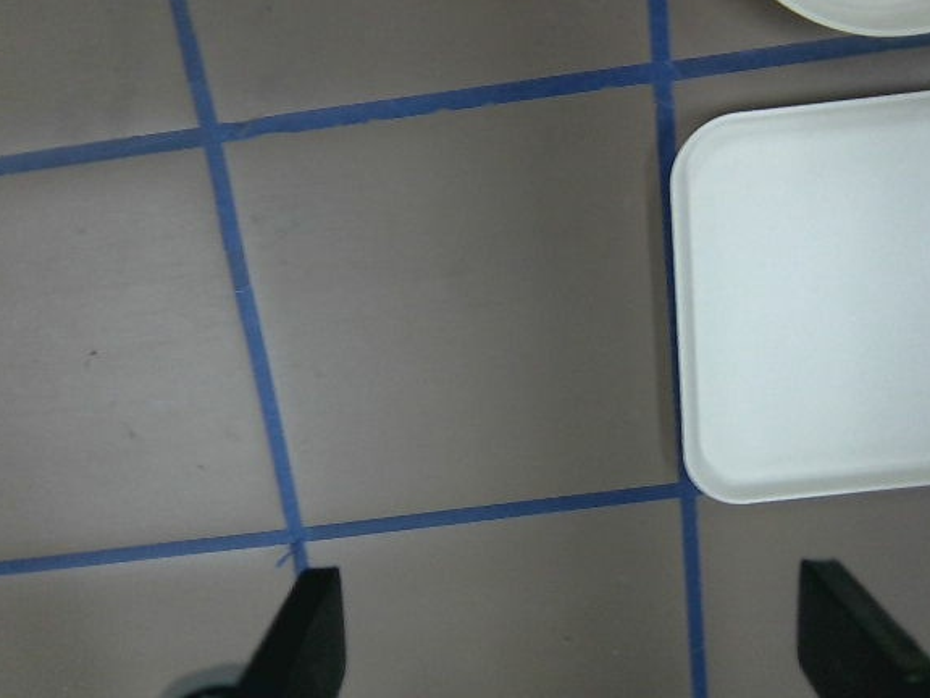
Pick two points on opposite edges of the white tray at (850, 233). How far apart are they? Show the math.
True span ≈ 22.5 cm
Edge pixels: (845, 103), (865, 490)
Span in the image = sqrt((865 - 845)^2 + (490 - 103)^2) = 388 px
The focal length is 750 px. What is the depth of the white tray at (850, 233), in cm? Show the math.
Distance = focal length * true span / span in the image = 750 * 22.5 / 388 = 43.5 cm
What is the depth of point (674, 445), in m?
0.44
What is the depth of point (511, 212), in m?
0.41
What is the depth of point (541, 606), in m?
0.47
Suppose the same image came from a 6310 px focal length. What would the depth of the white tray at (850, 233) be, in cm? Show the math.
Distance = focal length * true span / span in the image = 6310 * 22.5 / 388 = 365.9 cm
